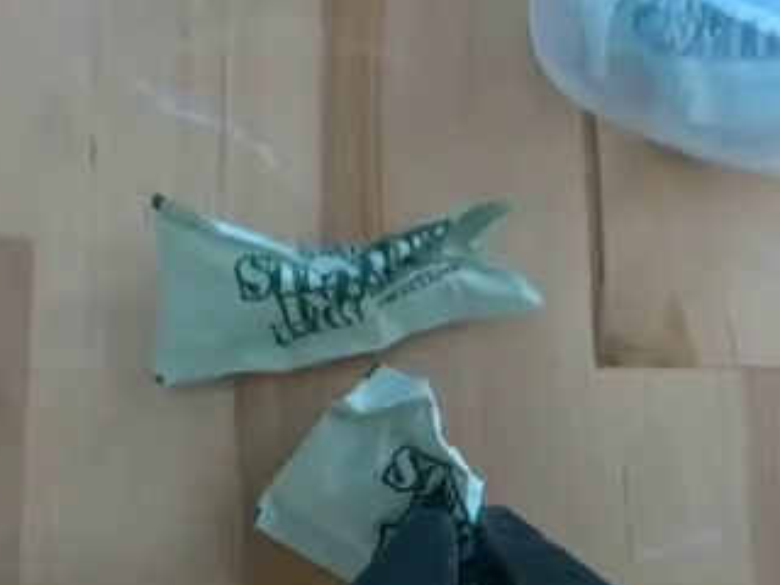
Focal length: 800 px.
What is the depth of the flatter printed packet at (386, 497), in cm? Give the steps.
Actual span ≈ 2.5 cm
Edge pixels: (331, 568), (440, 428)
Span in the image = sqrt((440 - 331)^2 + (568 - 428)^2) = 177 px
Distance from the camera = focal length * actual span / span in the image = 800 * 2.5 / 177 = 11.3 cm
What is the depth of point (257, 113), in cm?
12.6
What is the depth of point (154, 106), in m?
0.124
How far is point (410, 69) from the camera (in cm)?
13.0
